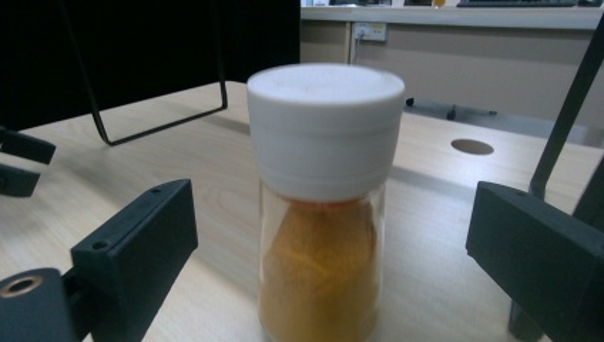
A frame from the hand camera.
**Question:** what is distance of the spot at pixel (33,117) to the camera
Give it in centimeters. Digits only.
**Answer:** 93.2

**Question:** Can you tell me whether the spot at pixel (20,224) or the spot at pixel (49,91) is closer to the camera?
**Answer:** spot at pixel (20,224)

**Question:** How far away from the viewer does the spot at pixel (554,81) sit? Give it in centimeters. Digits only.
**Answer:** 135.4

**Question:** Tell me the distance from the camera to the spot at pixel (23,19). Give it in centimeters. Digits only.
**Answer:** 83.1

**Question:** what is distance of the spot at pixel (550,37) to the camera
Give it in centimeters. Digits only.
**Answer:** 130.1

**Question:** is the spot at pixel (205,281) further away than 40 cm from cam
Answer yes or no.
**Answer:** no

